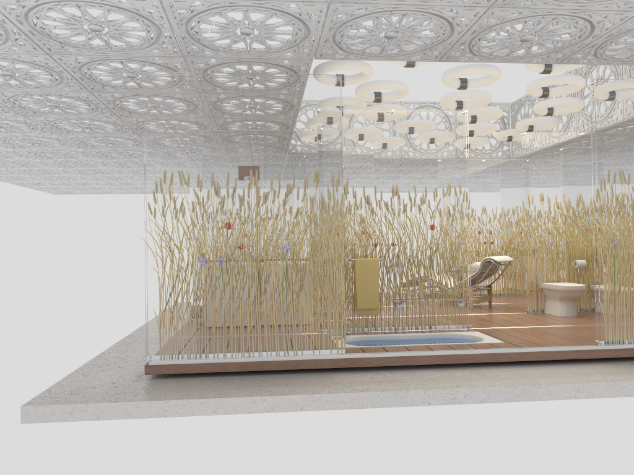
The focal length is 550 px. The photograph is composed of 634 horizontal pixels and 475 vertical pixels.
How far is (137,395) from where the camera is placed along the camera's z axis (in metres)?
4.41

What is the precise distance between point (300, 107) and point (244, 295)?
1.81m

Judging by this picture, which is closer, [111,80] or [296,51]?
[296,51]

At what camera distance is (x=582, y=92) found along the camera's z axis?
9204mm

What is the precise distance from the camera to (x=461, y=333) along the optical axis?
6.17m

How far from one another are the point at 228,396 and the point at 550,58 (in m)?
4.31

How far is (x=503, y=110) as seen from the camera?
11.9m

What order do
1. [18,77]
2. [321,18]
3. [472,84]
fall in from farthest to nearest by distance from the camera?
1. [472,84]
2. [18,77]
3. [321,18]

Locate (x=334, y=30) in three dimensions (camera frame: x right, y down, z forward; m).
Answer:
(0.15, -1.71, 4.53)

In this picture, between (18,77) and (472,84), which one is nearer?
(18,77)

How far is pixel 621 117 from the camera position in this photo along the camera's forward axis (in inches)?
212

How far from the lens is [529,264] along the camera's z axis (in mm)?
7877

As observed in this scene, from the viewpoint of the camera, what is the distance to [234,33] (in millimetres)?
4591

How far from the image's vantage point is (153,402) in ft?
13.9

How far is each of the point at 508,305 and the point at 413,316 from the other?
3.08 meters

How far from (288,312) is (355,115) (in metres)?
2.60

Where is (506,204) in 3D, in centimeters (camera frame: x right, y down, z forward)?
(360, -63, 1046)

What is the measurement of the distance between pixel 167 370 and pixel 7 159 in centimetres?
800

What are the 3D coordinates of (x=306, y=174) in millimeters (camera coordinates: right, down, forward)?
(-100, -580, 5071)

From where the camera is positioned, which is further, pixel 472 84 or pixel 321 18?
pixel 472 84

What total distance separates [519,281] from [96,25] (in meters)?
8.65

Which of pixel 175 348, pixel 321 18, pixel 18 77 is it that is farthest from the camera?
pixel 18 77

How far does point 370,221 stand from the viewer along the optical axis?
6.39 meters
